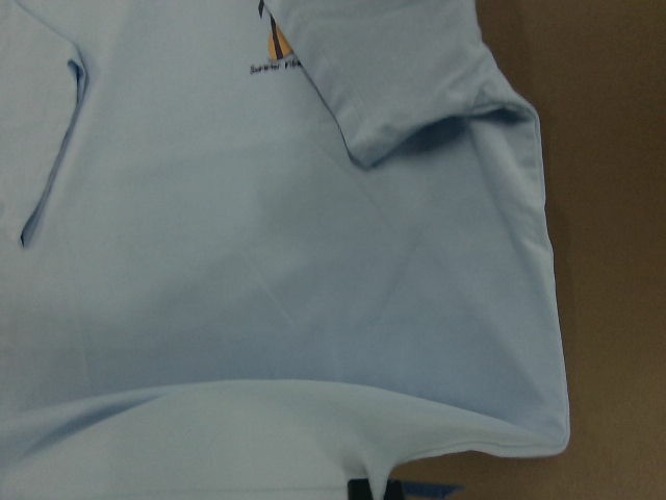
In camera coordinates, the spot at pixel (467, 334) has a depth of 30 centimeters.
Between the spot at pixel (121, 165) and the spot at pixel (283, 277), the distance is 16 centimeters.
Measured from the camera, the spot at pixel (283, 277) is 33 centimeters away.
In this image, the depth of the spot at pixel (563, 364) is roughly 28 centimeters.
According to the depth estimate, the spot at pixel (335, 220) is 32 centimeters from the camera.
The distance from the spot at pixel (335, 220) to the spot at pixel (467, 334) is 11 centimeters.
